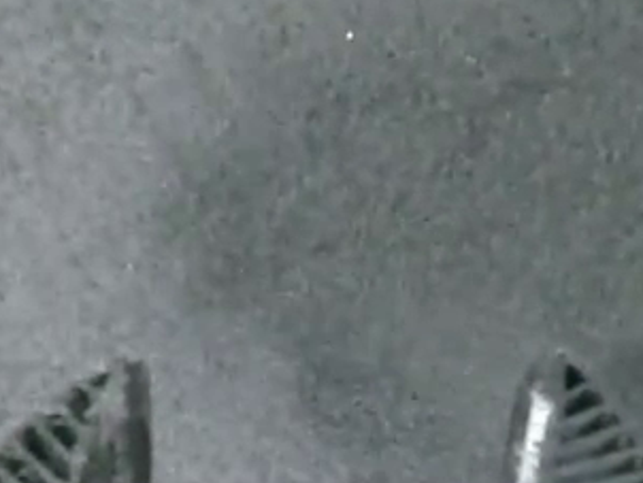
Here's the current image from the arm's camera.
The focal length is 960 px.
**Question:** Could you check if the cloth at [365, 39] is closer to the camera than 3 inches? (yes/no)
**Answer:** no

**Question:** Looking at this photo, what's the depth of the point at [314, 424] (inches)? Digits only.
**Answer:** 5.5

**Question:** Let me know the depth of the point at [533, 143]. Give it in inches. Digits only.
**Answer:** 5.4

